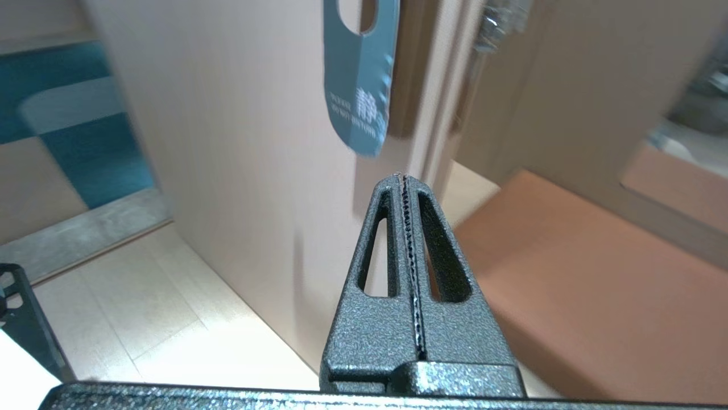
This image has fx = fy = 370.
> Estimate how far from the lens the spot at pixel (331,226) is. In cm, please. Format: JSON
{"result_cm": 60.4}
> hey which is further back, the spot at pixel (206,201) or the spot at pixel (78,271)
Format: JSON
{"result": "spot at pixel (78,271)"}
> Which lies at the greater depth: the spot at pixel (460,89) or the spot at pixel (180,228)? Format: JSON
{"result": "spot at pixel (180,228)"}
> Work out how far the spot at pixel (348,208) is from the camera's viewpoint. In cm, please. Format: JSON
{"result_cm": 54.6}
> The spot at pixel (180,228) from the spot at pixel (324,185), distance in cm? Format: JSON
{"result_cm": 97.0}
